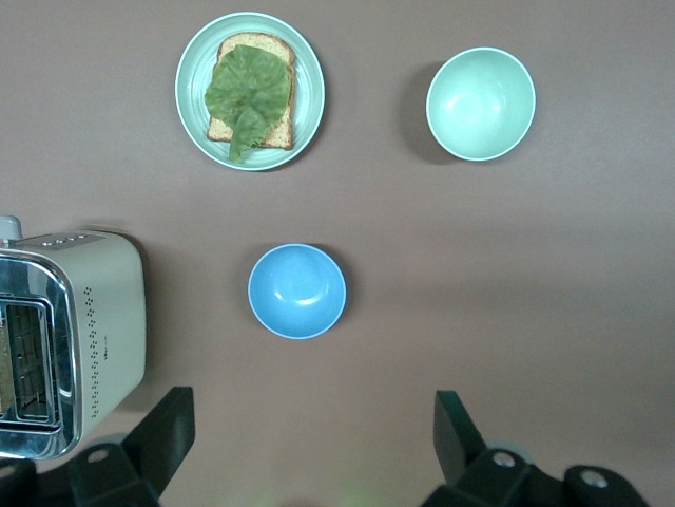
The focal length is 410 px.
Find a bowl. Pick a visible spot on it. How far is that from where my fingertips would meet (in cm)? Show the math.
Where the fingertips would meet: pixel (315, 412), depth ≈ 16.4 cm
Bowl: pixel (481, 100), depth ≈ 54.5 cm
Forward = object depth − fingertip depth = 54.5 − 16.4 = 38.1 cm
Right of the fingertips ≈ 19.9 cm
Down from the fingertips ≈ -27.3 cm
Straight-line distance = √(forward² + right² + down²) = √(38.1² + 19.9² + (-27.3)²) = 50.9 cm
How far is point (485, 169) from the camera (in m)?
0.57
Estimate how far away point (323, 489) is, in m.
0.68
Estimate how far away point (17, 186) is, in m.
0.59
